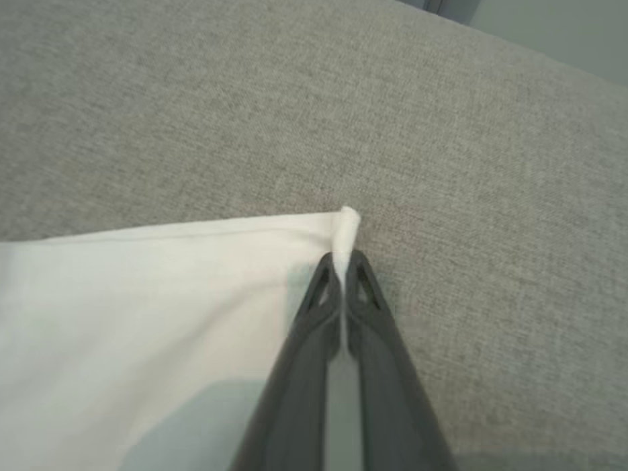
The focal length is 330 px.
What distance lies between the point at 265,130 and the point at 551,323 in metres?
0.104

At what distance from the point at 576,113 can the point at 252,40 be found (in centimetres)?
12.1

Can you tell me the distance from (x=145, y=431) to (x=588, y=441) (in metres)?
0.119

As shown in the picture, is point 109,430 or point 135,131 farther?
point 135,131

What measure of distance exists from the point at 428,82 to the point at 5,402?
0.512 feet

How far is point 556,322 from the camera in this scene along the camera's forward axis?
3.66 inches

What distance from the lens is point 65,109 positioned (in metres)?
0.105

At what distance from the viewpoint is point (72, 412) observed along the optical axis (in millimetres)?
83

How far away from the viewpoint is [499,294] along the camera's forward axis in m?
0.094

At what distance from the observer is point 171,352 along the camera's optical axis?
88 millimetres

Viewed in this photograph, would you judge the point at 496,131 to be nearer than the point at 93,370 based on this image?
No

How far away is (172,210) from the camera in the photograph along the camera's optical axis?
98mm

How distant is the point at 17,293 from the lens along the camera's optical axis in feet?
0.296

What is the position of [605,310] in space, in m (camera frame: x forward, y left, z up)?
(0.094, -0.089, -0.023)

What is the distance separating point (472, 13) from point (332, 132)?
1.328 ft

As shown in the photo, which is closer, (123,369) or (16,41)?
(123,369)

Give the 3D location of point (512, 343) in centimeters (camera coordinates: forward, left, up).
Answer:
(9.1, -5.7, -3.1)

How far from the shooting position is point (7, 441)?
80mm

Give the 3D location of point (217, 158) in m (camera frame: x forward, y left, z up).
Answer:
(0.102, 0.029, 0.024)

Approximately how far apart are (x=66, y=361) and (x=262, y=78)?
10.0cm

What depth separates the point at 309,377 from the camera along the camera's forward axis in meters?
0.064
